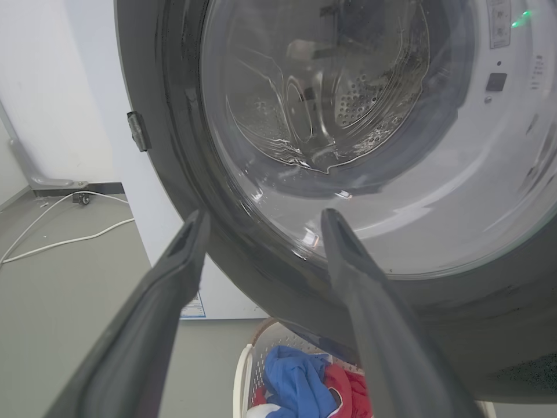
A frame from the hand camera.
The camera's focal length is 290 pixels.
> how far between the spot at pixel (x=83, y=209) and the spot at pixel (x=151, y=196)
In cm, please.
Roughly 80.5 centimetres
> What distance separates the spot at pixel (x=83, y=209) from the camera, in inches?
Roughly 40.4 inches
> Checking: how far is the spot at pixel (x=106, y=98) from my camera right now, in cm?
Roughly 33.8 centimetres
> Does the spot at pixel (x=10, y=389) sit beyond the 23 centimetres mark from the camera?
Yes
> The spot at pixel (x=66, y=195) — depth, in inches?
Roughly 42.3 inches
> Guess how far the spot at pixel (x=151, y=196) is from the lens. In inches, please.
Roughly 16.6 inches
